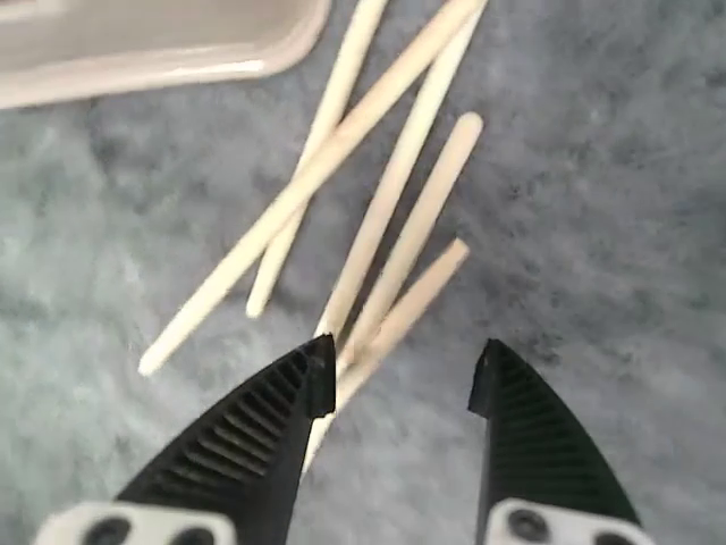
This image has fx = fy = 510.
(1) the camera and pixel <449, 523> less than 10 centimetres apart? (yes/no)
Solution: No.
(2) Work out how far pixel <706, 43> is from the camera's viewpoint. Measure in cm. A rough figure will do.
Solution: Roughly 11 centimetres.
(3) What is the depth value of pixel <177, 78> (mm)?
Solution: Roughly 123 millimetres.
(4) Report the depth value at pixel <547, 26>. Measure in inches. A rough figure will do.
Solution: Roughly 5 inches.
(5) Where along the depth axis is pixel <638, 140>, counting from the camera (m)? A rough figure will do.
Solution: Roughly 0.12 metres.
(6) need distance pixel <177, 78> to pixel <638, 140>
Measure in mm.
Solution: Roughly 109 millimetres.
